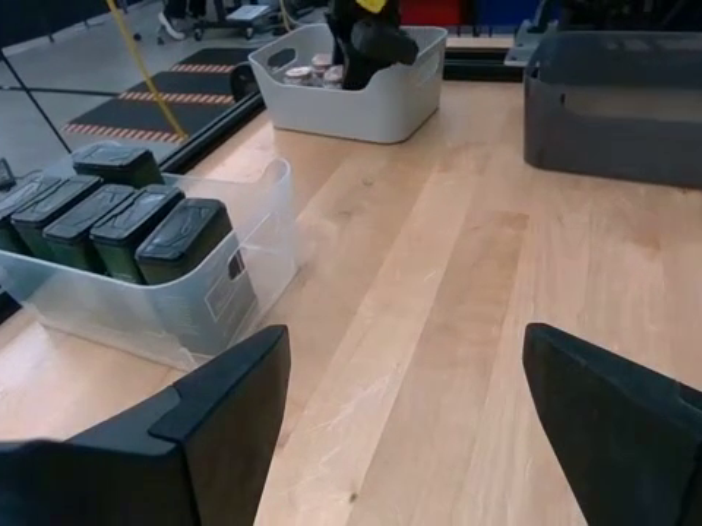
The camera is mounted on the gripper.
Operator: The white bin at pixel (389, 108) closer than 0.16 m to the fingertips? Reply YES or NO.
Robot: NO
